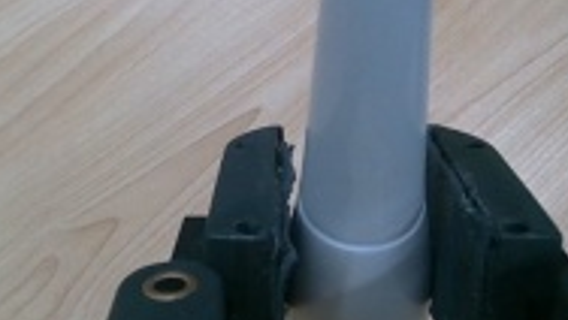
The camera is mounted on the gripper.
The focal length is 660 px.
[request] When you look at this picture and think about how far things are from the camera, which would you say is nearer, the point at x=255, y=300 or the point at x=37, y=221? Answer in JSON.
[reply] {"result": "point at x=255, y=300"}
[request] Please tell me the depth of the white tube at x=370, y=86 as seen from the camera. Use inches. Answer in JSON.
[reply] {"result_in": 3.5}
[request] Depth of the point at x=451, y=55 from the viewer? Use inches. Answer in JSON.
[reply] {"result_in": 11.1}
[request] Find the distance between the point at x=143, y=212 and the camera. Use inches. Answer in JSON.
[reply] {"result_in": 9.8}
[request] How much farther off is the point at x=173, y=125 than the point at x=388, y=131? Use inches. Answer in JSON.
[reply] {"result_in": 7.0}
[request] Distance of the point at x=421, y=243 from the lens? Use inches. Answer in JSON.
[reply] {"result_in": 3.7}
